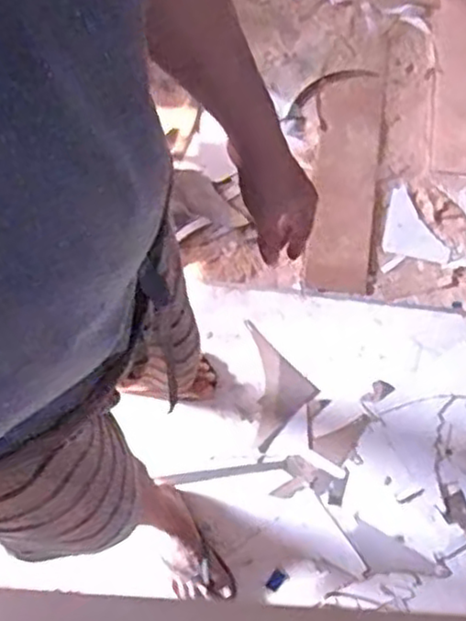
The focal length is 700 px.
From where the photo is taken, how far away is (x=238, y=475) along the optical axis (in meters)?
1.344

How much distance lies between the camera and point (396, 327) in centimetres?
143.6

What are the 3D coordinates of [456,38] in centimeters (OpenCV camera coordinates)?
(50.8, -61.4, 162.1)

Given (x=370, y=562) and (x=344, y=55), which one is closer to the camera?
(x=370, y=562)

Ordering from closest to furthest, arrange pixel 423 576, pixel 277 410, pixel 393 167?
pixel 423 576 → pixel 277 410 → pixel 393 167

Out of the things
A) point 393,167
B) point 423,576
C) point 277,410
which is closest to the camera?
point 423,576

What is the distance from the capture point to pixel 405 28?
1.635 metres

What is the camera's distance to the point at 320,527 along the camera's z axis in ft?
4.273

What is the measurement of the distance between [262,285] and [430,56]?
2.168 feet

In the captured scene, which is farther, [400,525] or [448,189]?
[448,189]

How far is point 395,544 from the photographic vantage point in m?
1.290

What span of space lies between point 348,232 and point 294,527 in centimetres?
63.7

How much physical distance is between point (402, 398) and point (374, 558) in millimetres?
319

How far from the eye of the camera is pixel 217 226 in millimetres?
1521

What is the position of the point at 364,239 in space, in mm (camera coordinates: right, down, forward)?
(285, -151, 1521)

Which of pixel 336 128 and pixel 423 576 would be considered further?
pixel 336 128

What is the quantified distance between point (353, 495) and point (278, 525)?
15.7 centimetres

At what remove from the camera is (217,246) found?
1.507 metres

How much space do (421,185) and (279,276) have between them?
1.247ft

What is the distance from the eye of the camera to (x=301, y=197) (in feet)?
2.280

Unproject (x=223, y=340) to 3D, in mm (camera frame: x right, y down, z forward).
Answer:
(-19, 64, 1444)

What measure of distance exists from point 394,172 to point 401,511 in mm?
735

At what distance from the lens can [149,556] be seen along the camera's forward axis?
1251mm
